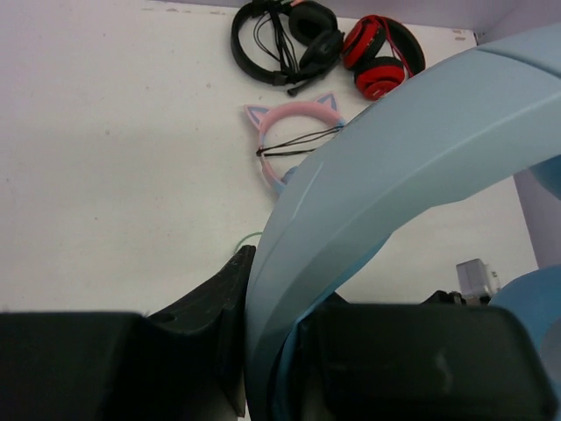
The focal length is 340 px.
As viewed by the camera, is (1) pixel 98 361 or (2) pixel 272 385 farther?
(2) pixel 272 385

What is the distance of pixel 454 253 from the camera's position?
647 millimetres

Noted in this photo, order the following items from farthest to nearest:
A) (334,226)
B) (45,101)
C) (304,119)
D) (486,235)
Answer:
(486,235) > (304,119) > (45,101) > (334,226)

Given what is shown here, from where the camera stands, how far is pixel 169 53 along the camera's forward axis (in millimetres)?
566

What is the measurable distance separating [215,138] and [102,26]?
0.252 meters

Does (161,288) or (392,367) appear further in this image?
(161,288)

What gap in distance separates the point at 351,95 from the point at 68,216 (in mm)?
521

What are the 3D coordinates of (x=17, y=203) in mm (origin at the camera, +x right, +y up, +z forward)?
(-359, 16, 458)

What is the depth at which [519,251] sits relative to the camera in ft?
2.285

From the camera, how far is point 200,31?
59.0 centimetres

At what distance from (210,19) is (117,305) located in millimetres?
498

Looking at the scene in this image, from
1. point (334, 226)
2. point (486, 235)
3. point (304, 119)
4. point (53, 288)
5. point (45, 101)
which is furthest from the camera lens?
point (486, 235)

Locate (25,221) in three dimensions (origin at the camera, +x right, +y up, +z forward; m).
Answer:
(-0.347, -0.009, 0.456)

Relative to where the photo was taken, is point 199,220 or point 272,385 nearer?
point 272,385

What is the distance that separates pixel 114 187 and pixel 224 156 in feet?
0.564

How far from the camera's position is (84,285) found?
18.15 inches

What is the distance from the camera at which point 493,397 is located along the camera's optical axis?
3.1 cm

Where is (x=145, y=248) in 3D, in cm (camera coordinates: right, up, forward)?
(-19.9, -4.8, 49.3)

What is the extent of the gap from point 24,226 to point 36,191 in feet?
0.165

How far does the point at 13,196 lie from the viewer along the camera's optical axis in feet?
1.503

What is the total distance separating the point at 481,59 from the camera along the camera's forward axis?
2.39 inches

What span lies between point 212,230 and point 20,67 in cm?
36.5

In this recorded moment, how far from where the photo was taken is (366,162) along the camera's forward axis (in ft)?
0.217
